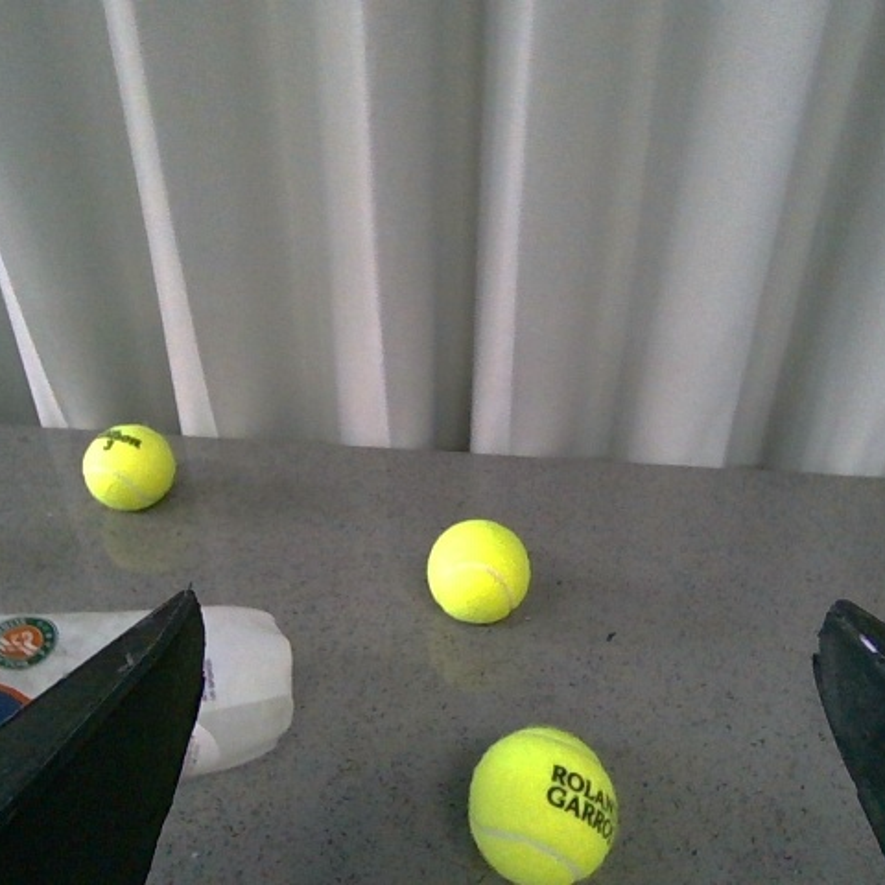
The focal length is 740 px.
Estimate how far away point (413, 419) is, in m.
0.682
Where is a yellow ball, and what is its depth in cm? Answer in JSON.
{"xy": [541, 788], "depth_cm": 30.5}
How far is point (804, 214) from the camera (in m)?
0.573
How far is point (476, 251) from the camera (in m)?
0.604
